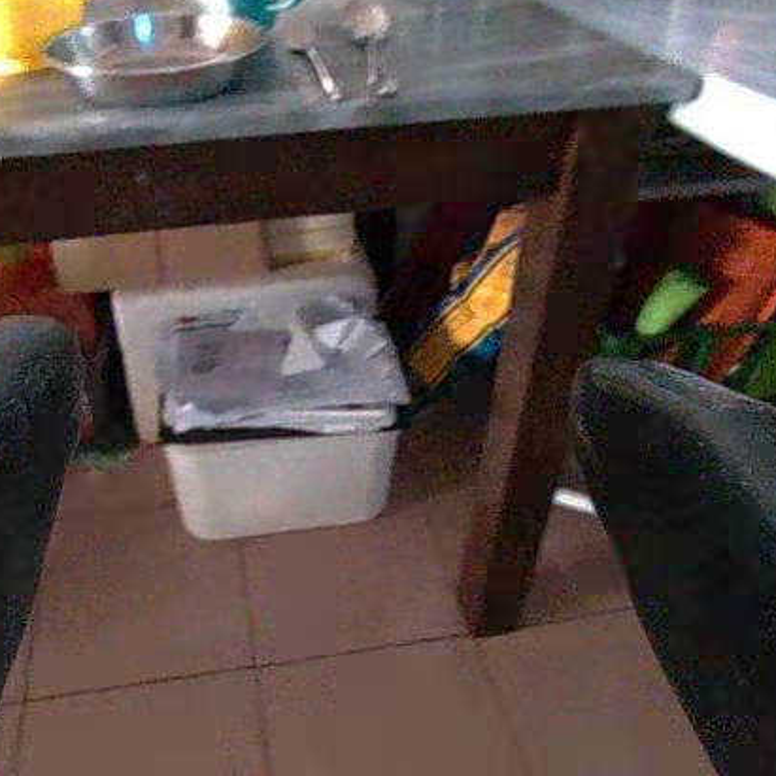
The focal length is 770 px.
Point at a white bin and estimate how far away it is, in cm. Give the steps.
Location: (248, 488)
Edges: (177, 492), (390, 479)
Apparent size = √((390 - 177)² + (492 - 479)²) = 213 px
Real size ≈ 29.1 cm
Depth = focal length × real size / apparent size = 770 × 29.1 / 213 = 105.2 cm
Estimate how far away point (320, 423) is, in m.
0.948
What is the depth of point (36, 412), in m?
0.084
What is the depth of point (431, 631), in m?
0.962
